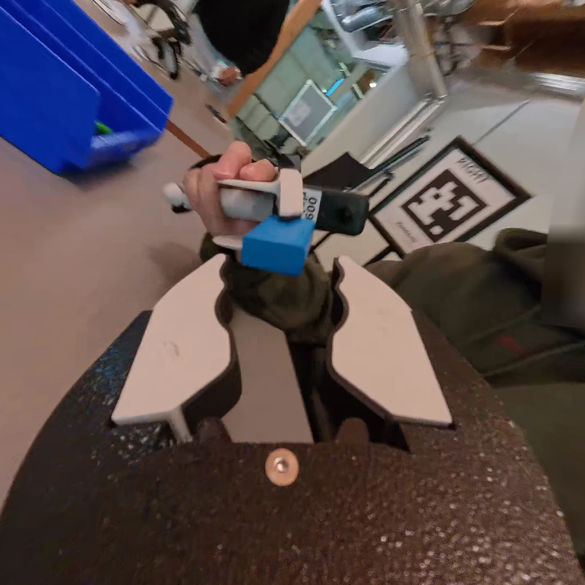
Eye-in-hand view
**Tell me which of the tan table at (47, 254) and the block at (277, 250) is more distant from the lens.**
the tan table

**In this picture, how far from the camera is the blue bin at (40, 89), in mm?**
218 mm

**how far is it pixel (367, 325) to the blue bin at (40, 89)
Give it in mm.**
330 mm

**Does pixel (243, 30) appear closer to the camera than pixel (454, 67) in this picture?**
yep

